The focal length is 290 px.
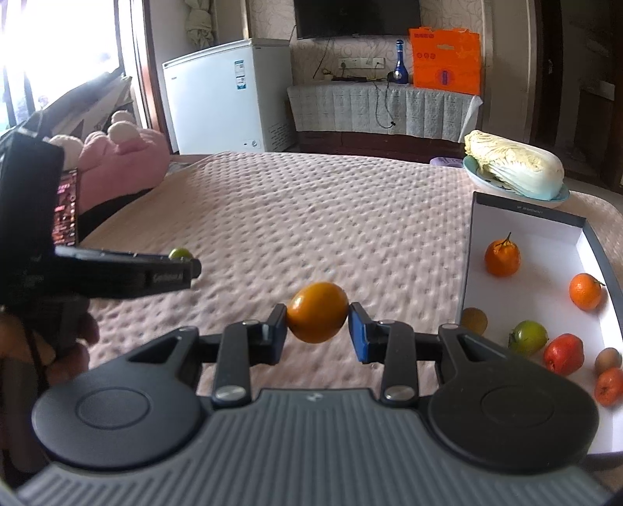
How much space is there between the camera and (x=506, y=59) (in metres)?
1.374

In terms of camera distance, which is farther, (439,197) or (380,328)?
(439,197)

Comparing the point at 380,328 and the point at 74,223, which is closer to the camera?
the point at 380,328

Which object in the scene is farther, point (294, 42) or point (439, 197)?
point (294, 42)

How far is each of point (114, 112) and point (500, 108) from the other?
91.89 inches

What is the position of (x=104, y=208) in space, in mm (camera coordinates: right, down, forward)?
(-380, -55, 417)

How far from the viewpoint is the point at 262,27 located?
6.253 feet

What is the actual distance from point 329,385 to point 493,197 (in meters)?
0.296

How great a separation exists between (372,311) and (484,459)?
214mm

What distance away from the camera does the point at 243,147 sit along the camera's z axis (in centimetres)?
189.5

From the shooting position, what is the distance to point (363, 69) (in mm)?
1874

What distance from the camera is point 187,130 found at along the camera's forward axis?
1.961m

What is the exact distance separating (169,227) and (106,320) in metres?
0.183

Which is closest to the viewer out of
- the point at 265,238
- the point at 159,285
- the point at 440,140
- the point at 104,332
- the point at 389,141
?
the point at 159,285

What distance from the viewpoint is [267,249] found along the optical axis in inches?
13.06

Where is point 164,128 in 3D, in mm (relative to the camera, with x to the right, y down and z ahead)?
(-1265, -922, 2049)

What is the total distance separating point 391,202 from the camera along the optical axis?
403 millimetres

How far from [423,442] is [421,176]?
0.483 meters

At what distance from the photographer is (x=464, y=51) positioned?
1195mm

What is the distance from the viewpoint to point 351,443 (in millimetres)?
42

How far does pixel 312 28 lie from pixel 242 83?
0.747 meters

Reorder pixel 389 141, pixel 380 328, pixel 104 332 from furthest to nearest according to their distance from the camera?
1. pixel 389 141
2. pixel 104 332
3. pixel 380 328

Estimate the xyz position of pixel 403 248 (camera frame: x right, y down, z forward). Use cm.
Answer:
(9.8, 1.1, 31.2)
